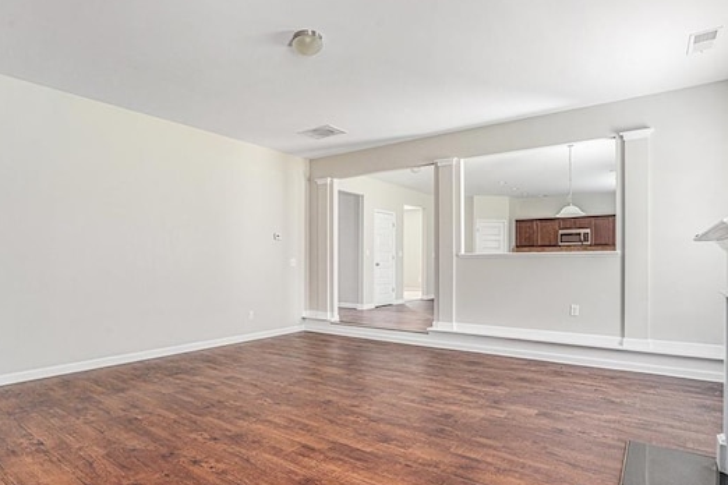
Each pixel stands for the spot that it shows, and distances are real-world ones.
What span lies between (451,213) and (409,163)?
951 millimetres

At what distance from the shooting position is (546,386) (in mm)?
3869

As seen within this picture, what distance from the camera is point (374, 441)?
2.67 meters

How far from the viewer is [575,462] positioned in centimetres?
243

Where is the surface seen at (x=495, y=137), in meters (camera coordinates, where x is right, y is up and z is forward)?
(1.57, 1.26, 5.34)

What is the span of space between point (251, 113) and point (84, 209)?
197 cm

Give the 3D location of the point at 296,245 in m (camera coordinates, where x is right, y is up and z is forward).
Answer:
(-1.07, -0.06, 6.90)

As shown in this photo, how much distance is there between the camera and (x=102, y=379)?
3952 millimetres

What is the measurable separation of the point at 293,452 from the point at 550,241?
7470mm

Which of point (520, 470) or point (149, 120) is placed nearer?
point (520, 470)

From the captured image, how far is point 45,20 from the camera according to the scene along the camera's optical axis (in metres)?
2.88

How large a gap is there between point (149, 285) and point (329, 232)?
9.34ft

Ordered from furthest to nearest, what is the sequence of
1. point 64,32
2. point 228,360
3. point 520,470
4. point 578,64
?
1. point 228,360
2. point 578,64
3. point 64,32
4. point 520,470

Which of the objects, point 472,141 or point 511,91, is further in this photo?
point 472,141

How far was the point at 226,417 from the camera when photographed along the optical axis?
304 cm

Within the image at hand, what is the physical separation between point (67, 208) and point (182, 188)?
127 cm

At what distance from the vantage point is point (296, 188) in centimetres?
692

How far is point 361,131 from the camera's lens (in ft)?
18.3

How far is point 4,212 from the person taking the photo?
12.4ft

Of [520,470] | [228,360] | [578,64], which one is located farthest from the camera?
[228,360]

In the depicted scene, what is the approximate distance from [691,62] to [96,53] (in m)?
4.74

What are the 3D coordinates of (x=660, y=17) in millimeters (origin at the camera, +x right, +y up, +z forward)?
(1945, 1481, 2980)

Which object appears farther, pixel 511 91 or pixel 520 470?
pixel 511 91
